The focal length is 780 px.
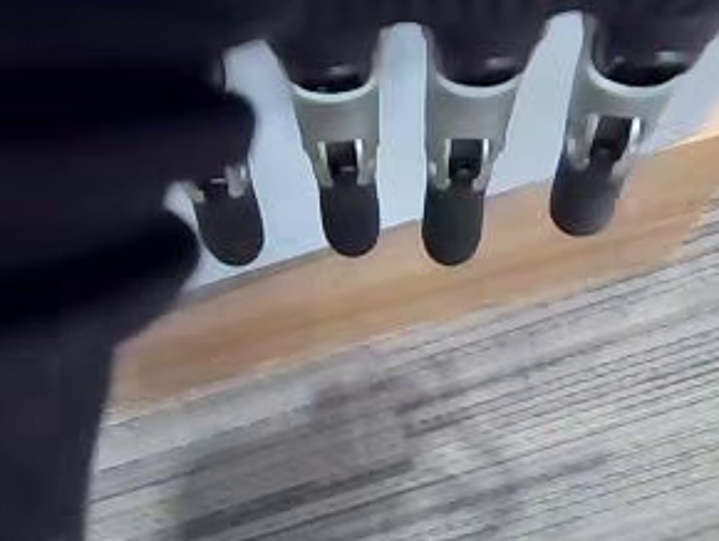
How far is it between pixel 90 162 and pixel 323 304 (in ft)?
1.640

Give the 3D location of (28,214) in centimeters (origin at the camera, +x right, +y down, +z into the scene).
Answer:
(-2.5, -0.4, 6.0)

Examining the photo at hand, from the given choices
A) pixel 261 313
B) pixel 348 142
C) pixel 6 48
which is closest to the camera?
pixel 6 48

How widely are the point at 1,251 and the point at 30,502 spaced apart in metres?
0.022

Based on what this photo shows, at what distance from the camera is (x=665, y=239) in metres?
0.575

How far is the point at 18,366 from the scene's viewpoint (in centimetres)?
6.0

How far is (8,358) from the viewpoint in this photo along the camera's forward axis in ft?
0.193

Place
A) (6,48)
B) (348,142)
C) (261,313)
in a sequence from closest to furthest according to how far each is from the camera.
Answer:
(6,48) < (348,142) < (261,313)

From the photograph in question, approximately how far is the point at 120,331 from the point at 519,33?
0.232ft

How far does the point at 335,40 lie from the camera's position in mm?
116

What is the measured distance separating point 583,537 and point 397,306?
21.5 centimetres

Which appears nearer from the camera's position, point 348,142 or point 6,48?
point 6,48

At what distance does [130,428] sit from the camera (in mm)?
624

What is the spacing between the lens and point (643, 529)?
0.549 meters

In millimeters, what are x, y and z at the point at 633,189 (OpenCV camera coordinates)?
(170, -49, 502)

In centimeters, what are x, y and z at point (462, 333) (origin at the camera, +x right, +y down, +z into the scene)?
(8.1, 5.1, 61.6)

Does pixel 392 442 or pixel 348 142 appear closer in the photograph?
pixel 348 142

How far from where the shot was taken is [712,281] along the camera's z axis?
1.990 ft

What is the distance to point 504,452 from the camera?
0.580 metres

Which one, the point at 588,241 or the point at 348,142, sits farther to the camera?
the point at 588,241

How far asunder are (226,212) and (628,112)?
0.332 feet

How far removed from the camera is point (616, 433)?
1.887 feet
